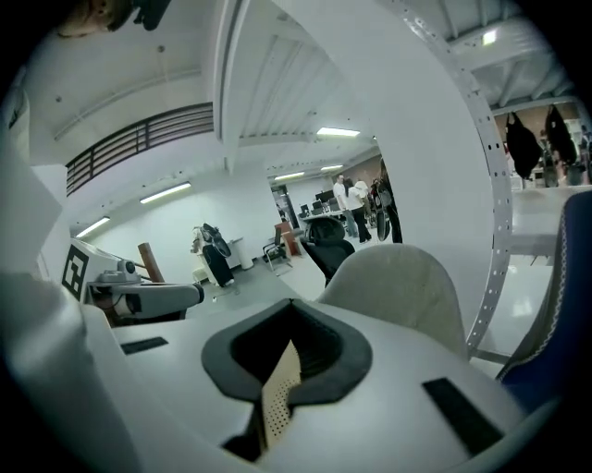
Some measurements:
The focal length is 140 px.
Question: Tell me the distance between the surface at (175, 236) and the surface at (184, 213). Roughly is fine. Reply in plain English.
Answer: The surface at (184, 213) lies at a distance from the surface at (175, 236) of about 0.6 metres.

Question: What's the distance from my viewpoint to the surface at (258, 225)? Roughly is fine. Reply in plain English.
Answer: From the lens, the surface at (258, 225) is about 3.7 metres away.

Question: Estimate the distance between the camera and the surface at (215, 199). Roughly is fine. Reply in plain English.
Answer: The distance between the camera and the surface at (215, 199) comes out to 3.2 metres.

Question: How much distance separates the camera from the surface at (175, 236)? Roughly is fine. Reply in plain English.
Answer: The surface at (175, 236) sits 2.7 metres from the camera.

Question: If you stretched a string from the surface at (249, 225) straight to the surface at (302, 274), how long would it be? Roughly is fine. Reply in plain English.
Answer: As the crow flies, the surface at (249, 225) to the surface at (302, 274) is 1.9 metres.

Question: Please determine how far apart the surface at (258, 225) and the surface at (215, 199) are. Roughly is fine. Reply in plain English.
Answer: The distance of the surface at (258, 225) from the surface at (215, 199) is about 1.3 metres.

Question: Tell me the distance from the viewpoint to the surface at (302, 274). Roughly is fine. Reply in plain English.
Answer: The surface at (302, 274) sits 2.7 metres from the camera.

